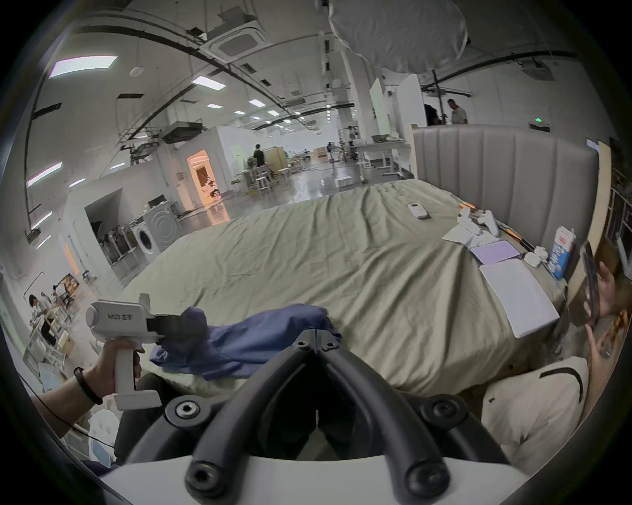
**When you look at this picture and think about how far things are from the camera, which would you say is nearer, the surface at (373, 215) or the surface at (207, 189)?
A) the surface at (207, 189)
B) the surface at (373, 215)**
B

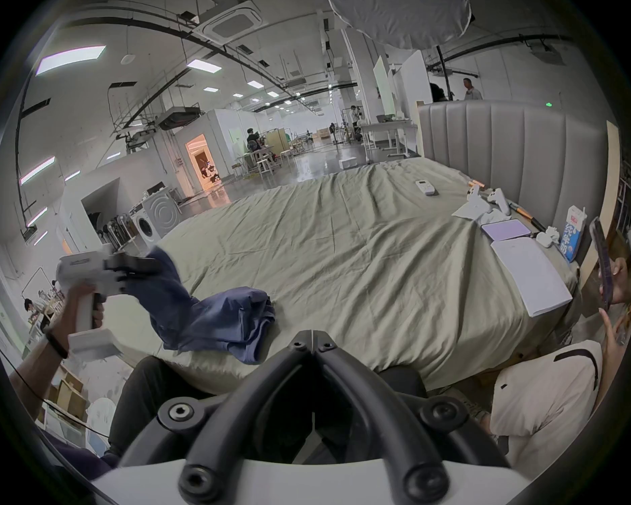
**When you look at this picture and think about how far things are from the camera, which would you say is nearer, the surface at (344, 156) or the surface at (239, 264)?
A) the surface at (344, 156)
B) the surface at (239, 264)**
B

